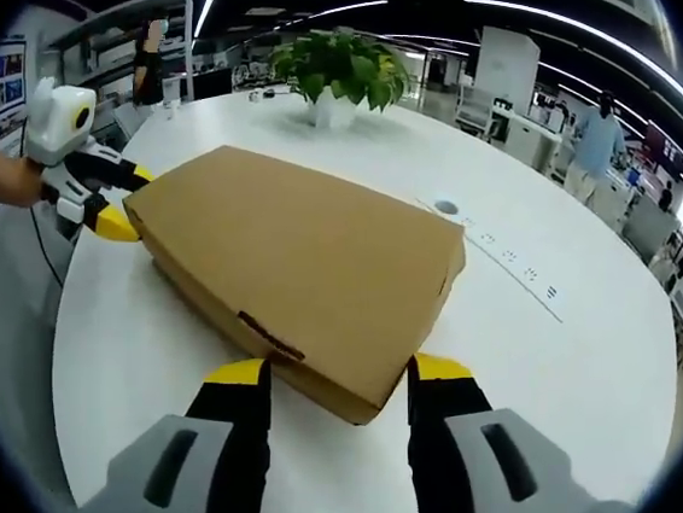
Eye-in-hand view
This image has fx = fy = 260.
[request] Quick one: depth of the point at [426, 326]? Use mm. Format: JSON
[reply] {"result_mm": 119}
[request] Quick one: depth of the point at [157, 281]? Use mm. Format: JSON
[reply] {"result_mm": 230}
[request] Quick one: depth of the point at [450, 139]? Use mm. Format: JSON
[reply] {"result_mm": 689}
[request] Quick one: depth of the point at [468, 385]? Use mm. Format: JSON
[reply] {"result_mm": 77}
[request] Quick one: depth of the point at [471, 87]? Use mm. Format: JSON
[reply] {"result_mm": 2345}
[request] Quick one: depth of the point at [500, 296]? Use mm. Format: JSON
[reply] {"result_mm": 250}
